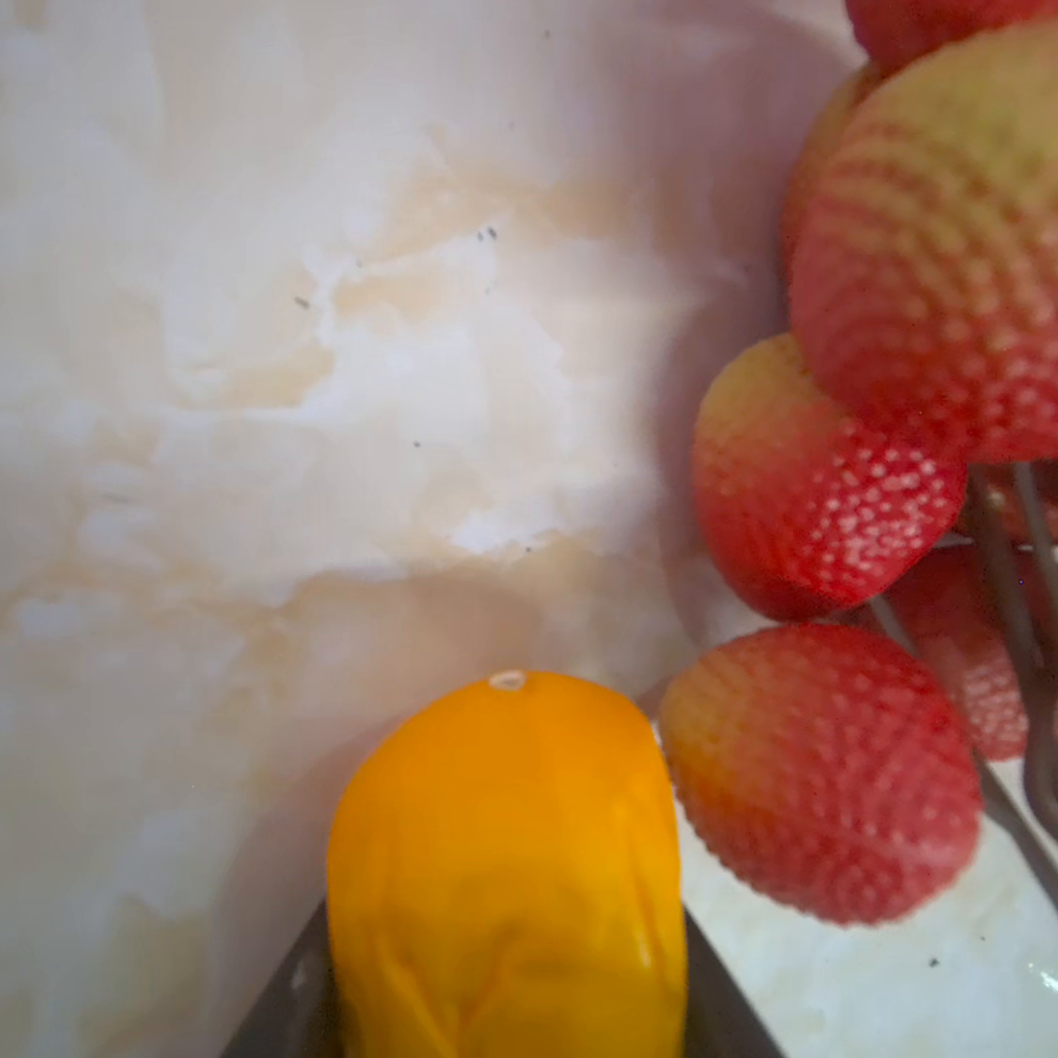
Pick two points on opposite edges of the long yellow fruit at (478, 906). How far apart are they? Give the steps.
Physical span ≈ 3.9 cm
Edge pixels: (329, 906), (682, 906)
Apparent span = 682 - 329 = 353 px
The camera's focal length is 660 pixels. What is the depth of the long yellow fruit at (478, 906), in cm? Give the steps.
Distance = focal length × physical span / apparent span = 660 × 3.9 / 353 = 7.3 cm
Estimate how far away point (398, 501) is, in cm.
9.3
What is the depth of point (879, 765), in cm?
7.7
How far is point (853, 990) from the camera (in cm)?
15.3
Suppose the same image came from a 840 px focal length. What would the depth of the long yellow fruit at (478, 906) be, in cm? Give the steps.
Distance = focal length × physical span / apparent span = 840 × 3.9 / 353 = 9.3 cm
